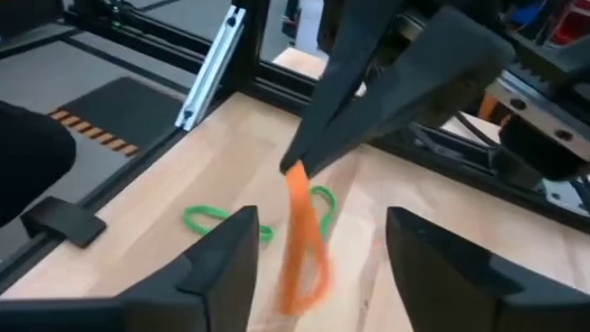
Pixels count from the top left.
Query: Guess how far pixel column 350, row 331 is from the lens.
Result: It's about 27 cm away.
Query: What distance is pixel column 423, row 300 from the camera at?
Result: That's 8 cm.
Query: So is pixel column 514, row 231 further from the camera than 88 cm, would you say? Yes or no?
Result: No
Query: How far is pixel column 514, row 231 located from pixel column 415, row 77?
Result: They're about 35 cm apart.
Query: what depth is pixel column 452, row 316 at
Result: The camera is 7 cm from pixel column 452, row 316.
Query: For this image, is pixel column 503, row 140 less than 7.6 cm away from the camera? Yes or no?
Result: No
